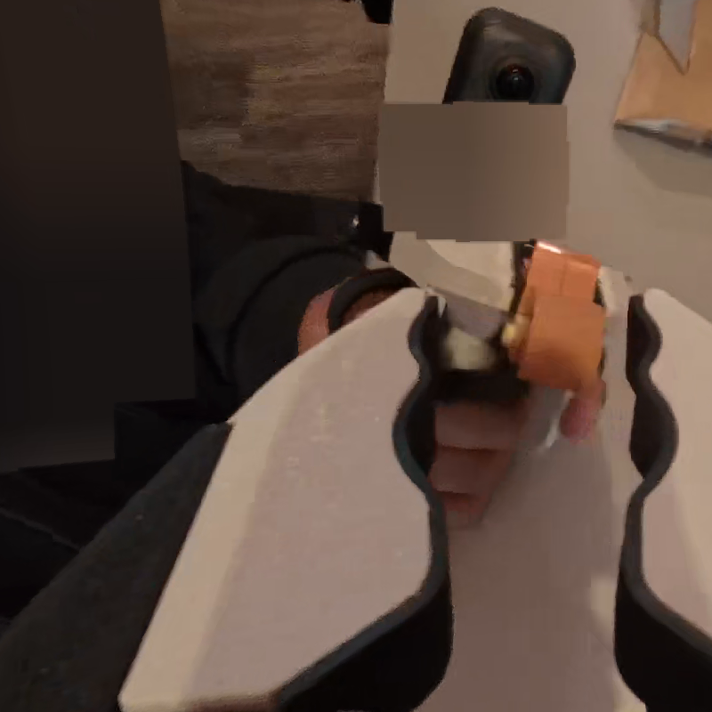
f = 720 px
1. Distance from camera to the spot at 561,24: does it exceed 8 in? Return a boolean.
true
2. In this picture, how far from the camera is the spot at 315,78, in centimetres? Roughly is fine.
151 cm
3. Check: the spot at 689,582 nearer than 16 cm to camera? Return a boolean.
true
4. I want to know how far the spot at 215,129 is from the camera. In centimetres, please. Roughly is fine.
154 cm
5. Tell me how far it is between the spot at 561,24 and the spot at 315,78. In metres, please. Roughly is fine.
1.19 m
